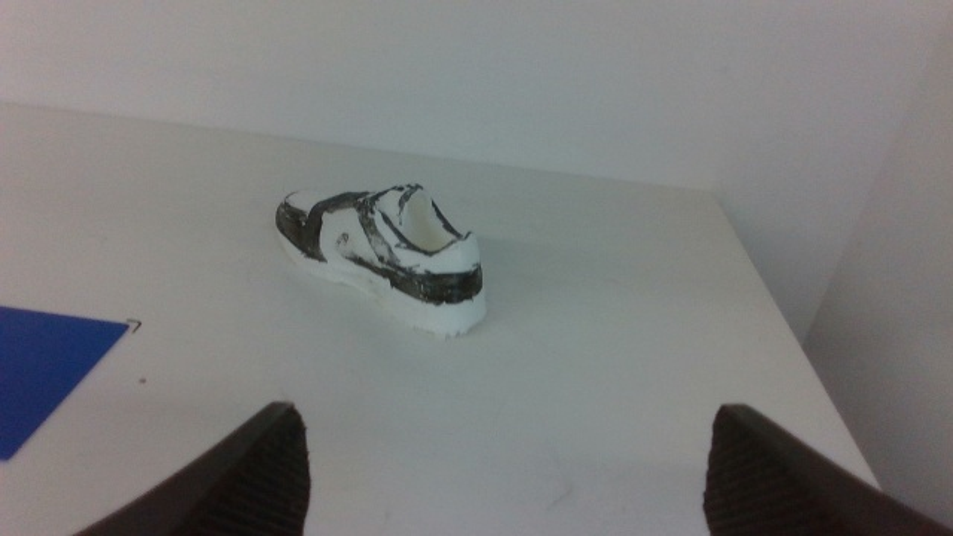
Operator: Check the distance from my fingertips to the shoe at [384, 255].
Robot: 10.8 inches
